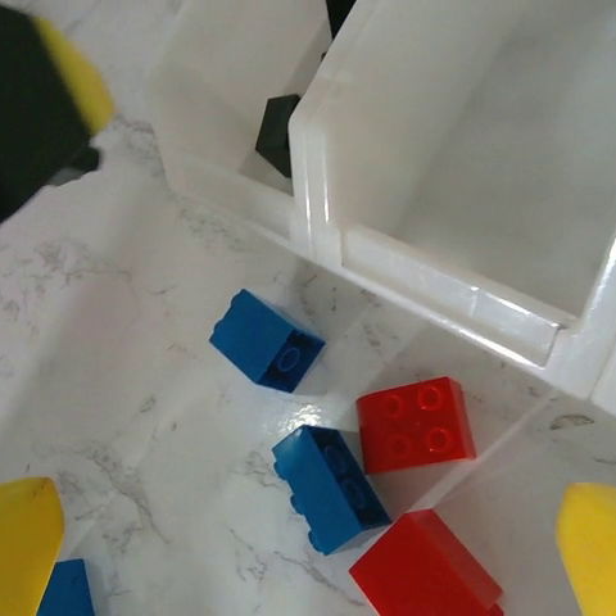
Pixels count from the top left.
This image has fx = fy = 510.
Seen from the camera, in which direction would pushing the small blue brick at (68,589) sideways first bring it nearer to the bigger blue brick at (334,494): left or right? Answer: right
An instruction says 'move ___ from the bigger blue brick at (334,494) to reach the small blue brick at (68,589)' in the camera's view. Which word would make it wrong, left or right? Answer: right
